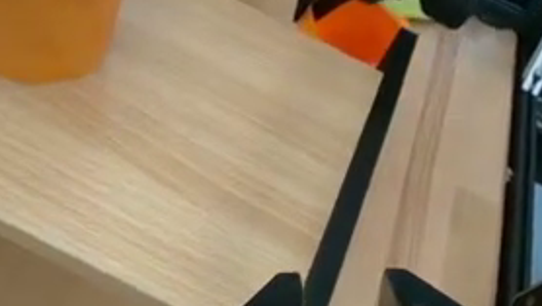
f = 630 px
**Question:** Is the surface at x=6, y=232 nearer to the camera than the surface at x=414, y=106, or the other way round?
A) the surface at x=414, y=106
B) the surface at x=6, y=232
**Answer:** B) the surface at x=6, y=232

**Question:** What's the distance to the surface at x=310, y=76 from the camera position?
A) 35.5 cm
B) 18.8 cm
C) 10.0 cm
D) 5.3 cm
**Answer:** A) 35.5 cm

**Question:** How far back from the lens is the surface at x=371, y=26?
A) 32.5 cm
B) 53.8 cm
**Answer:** B) 53.8 cm

